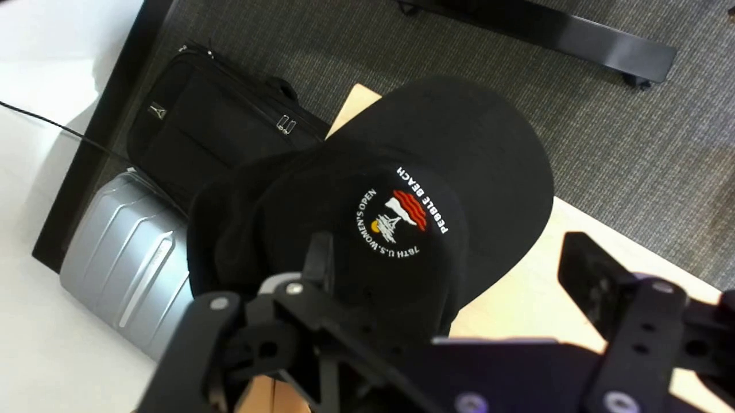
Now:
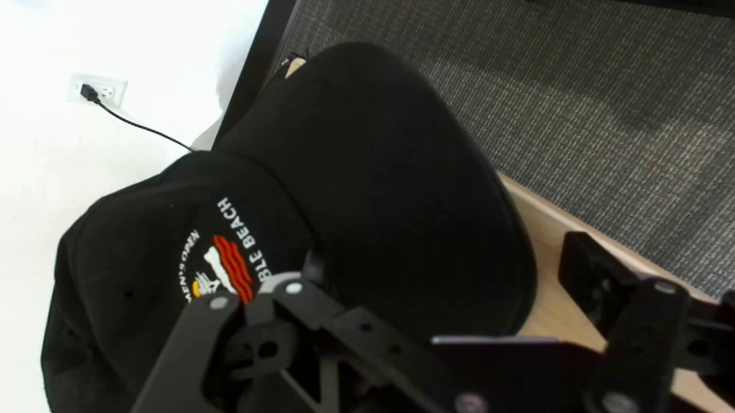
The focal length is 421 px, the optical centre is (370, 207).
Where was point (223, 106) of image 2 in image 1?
[99, 89]
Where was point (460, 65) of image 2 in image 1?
[351, 64]
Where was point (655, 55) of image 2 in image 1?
[497, 69]
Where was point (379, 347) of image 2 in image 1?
on the gripper
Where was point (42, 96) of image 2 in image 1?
out of view
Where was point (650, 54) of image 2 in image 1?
[494, 67]
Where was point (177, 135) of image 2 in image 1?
[47, 120]
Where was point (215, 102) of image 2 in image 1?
[91, 84]
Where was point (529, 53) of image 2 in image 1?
[408, 59]
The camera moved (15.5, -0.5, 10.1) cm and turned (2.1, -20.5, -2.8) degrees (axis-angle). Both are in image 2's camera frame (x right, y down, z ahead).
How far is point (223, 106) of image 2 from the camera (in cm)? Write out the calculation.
Match in image 1: (99, 89)
Lens distortion: small
Without the rotation = (99, 89) rotated by (-2.1, 20.5, 2.8) degrees = (284, 113)
Parallax in x = 284 - 223 = 61 px
Pixels from centre = 284 - 370 = -86 px
Depth = (focal length * move right - pixels from centre * move ahead) / parallax = (421 * 15.5 - (-86) * 10.1) / 61 = (6525.5 - (-868.6)) / 61 = 7394.1 / 61 = 121.2 cm
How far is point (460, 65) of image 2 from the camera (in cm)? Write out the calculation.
Match in image 1: (351, 64)
Lens distortion: small
Without the rotation = (351, 64) rotated by (-2.1, 20.5, 2.8) degrees = (513, 77)
Parallax in x = 513 - 460 = 53 px
Pixels from centre = 513 - 370 = 143 px
Depth = (focal length * move right - pixels from centre * move ahead) / parallax = (421 * 15.5 - 143 * 10.1) / 53 = (6525.5 - 1444.3) / 53 = 5081.2 / 53 = 95.9 cm
